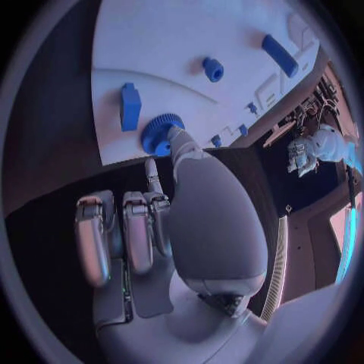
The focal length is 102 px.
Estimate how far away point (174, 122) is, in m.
0.113
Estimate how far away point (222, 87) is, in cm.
9.2
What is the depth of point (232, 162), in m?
1.139
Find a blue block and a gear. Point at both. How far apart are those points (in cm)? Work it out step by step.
Blue block: at (130, 107), depth ≈ 5.7 cm
Gear: at (157, 133), depth ≈ 11.5 cm
Difference across the image ≈ 0.9 cm
Depth difference = 11.5 - 5.7 = 5.8 cm
Straight-line distance = √(difference across the image² + depth difference²) = √(0.9² + 5.8²) = 5.9 cm
